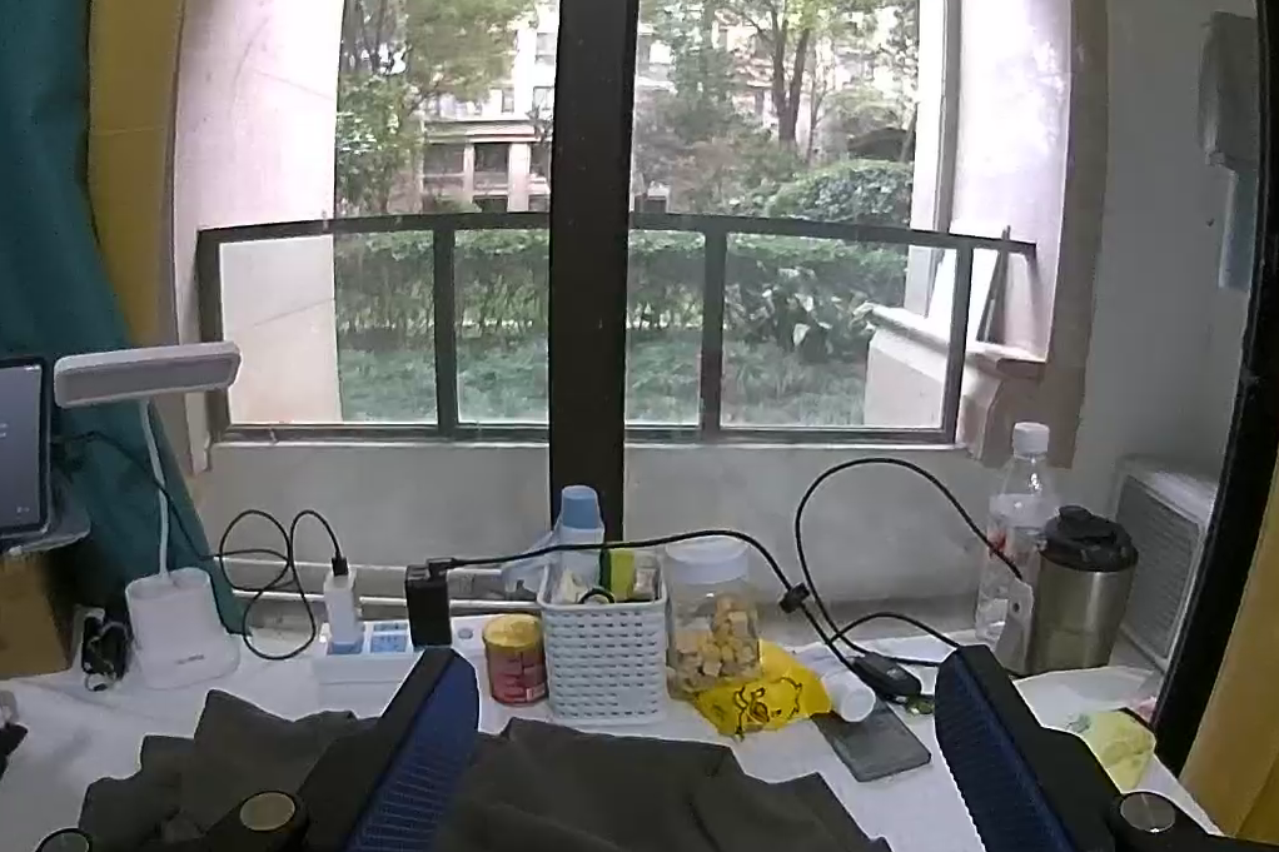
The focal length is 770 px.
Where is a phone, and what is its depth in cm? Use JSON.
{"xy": [879, 740], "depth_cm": 55.7}
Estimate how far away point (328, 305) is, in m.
0.674
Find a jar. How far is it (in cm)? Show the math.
Position in the image: (712, 621)
Edges: (704, 539), (717, 683)
Span in the image = √((717 − 704)² + (683 − 539)²) = 145 px
Physical span ≈ 11.5 cm
Depth = focal length × physical span ÷ span in the image = 770 × 11.5 ÷ 145 = 61.1 cm
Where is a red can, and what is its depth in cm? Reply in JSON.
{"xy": [516, 658], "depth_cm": 59.6}
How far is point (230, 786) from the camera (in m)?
0.435
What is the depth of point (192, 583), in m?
0.598
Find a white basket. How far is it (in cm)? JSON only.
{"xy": [606, 658], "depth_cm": 57.0}
